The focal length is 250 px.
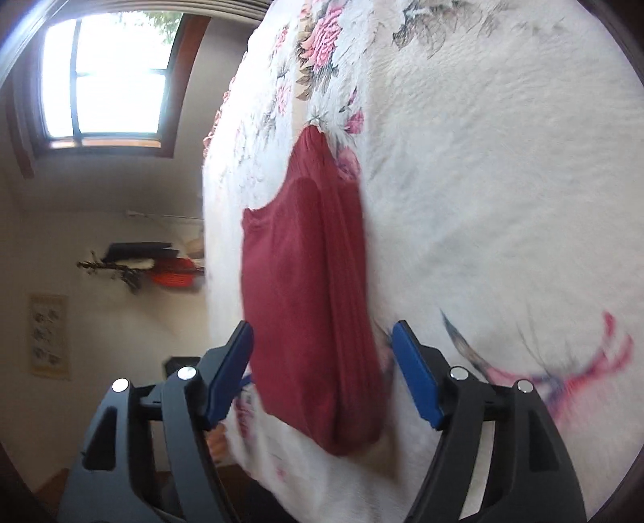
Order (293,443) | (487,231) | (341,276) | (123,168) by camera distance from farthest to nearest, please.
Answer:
(123,168) > (293,443) > (341,276) > (487,231)

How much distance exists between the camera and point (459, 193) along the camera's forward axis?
130mm

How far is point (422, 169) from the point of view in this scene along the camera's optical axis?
153mm

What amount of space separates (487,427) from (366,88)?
0.293 meters

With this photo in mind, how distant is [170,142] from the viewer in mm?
1615

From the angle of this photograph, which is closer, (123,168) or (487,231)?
(487,231)

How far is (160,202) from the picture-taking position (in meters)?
2.235

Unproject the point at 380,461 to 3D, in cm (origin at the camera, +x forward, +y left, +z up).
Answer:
(16.8, -5.2, -17.8)

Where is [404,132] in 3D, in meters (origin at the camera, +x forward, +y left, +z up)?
(0.163, -0.061, 0.100)

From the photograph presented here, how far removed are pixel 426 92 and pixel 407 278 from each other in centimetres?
14.1

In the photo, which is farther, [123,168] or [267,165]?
[123,168]

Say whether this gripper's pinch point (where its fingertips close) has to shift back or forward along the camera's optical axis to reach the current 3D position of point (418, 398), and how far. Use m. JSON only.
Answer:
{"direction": "back", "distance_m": 0.044}

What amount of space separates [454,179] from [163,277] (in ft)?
8.377

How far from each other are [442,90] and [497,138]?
58 mm

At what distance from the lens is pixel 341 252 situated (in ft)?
0.614

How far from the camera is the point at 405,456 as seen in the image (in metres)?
0.149

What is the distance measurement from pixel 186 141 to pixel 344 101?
2039mm

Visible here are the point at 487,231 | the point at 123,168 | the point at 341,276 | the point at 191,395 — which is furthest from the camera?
the point at 123,168

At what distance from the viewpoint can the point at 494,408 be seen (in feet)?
0.200

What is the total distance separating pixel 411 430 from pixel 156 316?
8.731ft

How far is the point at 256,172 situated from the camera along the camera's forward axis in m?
0.501

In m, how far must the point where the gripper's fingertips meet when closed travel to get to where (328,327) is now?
0.050

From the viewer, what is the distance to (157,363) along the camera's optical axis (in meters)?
1.943

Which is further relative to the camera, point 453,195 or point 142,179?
point 142,179

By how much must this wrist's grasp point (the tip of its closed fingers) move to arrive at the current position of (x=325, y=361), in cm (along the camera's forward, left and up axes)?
(4.2, 0.0, -3.4)

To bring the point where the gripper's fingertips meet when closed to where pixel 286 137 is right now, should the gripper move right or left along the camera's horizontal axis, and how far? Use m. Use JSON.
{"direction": "left", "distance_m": 0.062}

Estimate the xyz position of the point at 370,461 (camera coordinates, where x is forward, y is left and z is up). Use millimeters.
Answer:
(179, -44, -187)
